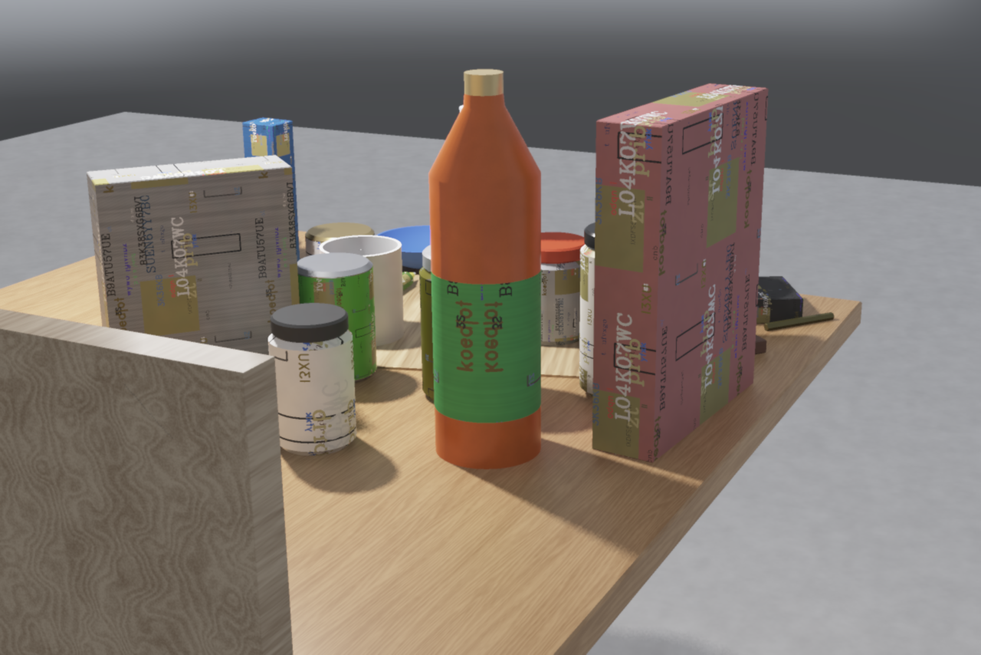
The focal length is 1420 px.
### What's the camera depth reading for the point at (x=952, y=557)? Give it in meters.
Around 2.690 m.

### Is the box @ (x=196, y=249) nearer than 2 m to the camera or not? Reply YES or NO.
YES.

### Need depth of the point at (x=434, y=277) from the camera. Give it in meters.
Around 1.120 m.

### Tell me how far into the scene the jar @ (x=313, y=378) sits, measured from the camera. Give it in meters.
Around 1.144 m.

